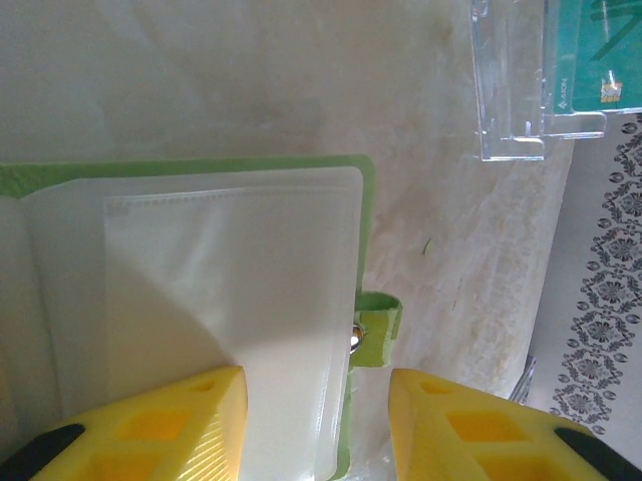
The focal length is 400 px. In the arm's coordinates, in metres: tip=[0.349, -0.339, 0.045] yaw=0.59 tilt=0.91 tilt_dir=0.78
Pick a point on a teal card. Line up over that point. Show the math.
Teal card: at (597, 51)
Where the gripper would land: (288, 372)
Error right in the picture ≈ 0.193 m
Error up in the picture ≈ 0.094 m
Picture right, in the arm's axes = (cos(yaw), sin(yaw)) = (cos(0.59), sin(0.59)) = (0.831, 0.556)
Picture up, in the arm's axes = (-sin(yaw), cos(yaw)) = (-0.556, 0.831)
Move = error right · picture right + error up · picture up = 0.193 · (0.831, 0.556) + 0.094 · (-0.556, 0.831) = (0.108, 0.185) m
Goal = tip + move = (0.349, -0.339) + (0.108, 0.185) = (0.457, -0.154) m
Length of the move = √(0.108² + 0.185²) = 0.214 m
Lined up before moving (within 0.02 m)? 0.214 ≥ 0.02, so no
